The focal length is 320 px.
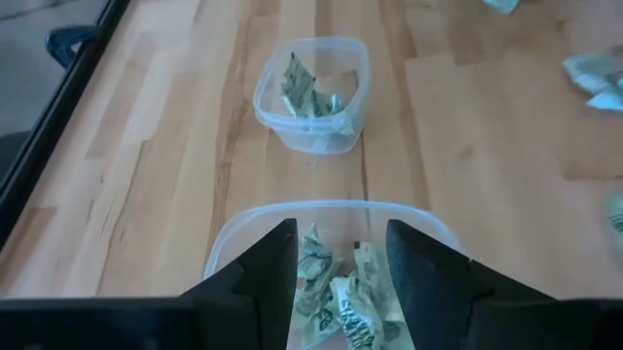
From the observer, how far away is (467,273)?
67 mm

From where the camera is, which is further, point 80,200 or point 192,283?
point 80,200

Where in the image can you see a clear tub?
(226, 242)

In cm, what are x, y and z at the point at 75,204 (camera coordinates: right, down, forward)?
(-23.9, 2.7, 31.3)

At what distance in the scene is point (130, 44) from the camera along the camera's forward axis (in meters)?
0.43

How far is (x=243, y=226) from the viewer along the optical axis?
25.3 cm

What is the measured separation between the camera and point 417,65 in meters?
0.29

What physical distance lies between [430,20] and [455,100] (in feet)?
0.35

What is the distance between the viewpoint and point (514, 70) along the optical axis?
261mm

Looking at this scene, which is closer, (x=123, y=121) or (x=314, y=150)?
(x=314, y=150)

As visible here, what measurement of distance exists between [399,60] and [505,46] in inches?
3.58

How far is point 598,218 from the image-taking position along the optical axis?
0.19m

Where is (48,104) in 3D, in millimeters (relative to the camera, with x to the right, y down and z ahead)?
(-322, -89, 378)

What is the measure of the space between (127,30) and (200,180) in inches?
12.74

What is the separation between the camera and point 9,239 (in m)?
0.31

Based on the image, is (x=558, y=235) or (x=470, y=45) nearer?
(x=558, y=235)

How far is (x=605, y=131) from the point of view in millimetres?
217

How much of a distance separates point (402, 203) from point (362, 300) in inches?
3.24
